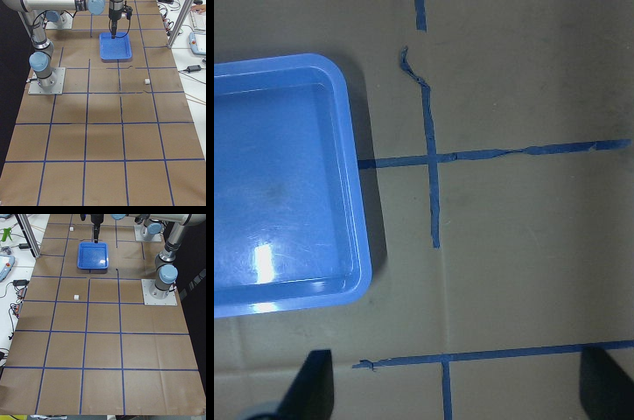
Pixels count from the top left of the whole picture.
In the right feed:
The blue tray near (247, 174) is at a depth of 45.5 cm.
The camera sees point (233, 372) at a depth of 49.9 cm.
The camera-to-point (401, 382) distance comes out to 50.1 cm.
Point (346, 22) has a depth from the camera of 42.7 cm.
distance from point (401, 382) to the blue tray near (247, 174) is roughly 30.7 cm
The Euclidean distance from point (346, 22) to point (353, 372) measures 40.4 cm.
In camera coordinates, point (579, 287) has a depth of 47.9 cm.
